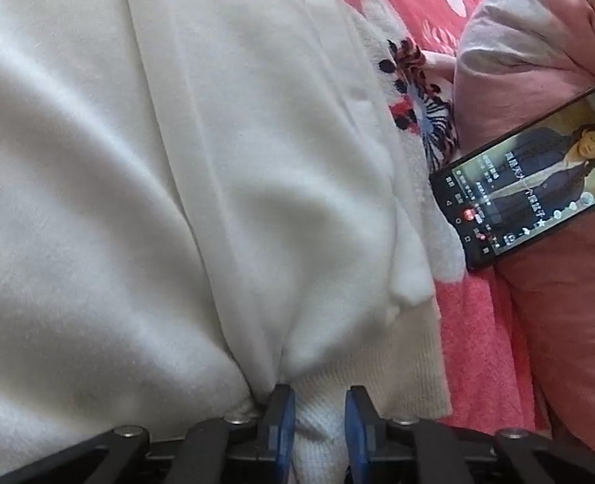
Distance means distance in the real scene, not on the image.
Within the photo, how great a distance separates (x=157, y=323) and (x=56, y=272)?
0.030m

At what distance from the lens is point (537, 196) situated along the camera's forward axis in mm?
308

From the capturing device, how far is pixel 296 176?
0.158m

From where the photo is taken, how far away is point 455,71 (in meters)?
0.355

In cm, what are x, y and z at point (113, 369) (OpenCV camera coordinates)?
(-4.1, 2.8, 10.3)

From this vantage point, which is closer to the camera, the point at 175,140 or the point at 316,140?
the point at 175,140

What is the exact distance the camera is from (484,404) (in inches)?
10.75

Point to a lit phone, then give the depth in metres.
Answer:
(547,177), 0.306 metres

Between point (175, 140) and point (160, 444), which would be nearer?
point (160, 444)

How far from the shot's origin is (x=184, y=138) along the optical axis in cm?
13.4

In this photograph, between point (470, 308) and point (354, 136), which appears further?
point (470, 308)

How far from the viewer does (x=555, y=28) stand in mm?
297

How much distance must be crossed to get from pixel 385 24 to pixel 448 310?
0.198 metres

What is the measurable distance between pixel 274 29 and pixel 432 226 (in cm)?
16.5

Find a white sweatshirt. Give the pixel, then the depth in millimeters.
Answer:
[12,124], 92 millimeters

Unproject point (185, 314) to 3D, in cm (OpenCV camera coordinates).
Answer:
(-2.9, 1.8, 12.5)

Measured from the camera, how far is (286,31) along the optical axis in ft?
0.559

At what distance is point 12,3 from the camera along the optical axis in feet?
0.323
